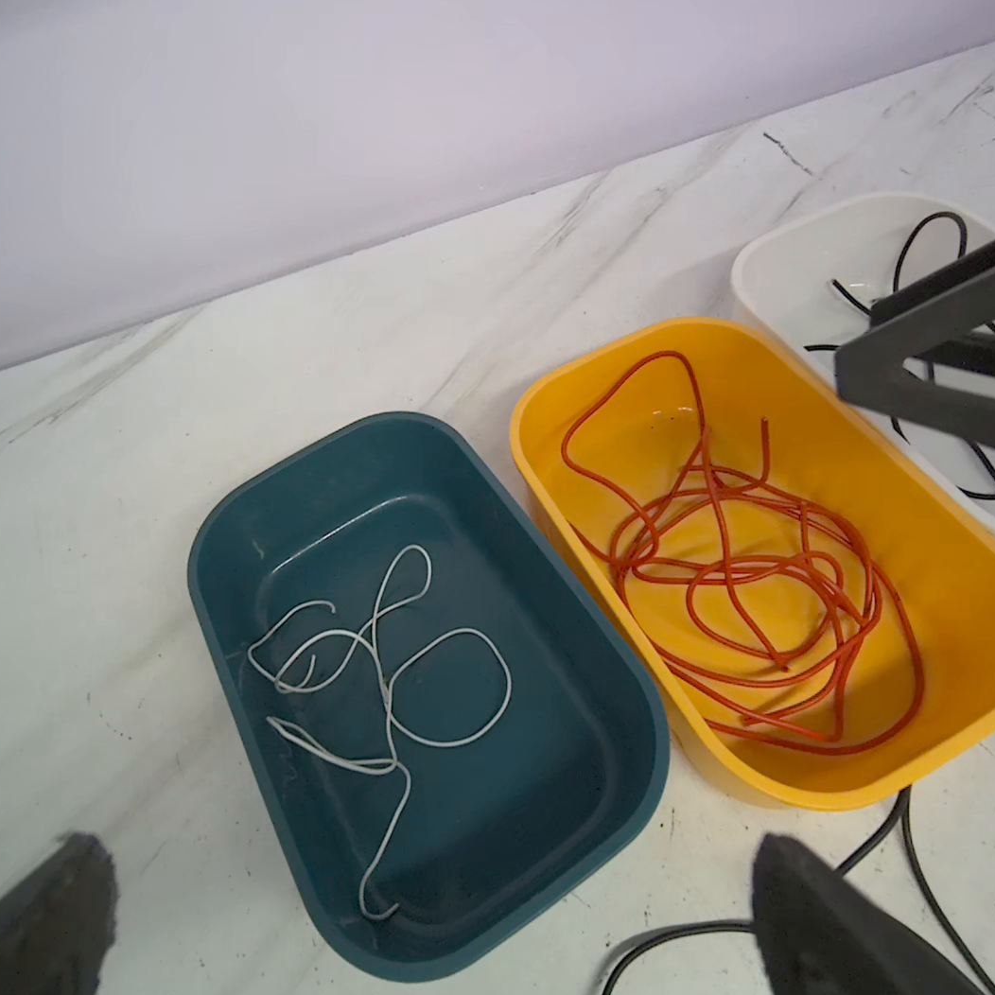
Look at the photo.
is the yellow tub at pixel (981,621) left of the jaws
Nope.
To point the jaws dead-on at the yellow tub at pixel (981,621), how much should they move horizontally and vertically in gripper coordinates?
Shift 253 millimetres right and 86 millimetres down.
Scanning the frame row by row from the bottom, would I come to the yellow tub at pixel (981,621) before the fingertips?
Nope.
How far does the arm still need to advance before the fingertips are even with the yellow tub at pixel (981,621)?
Still 176 millimetres.
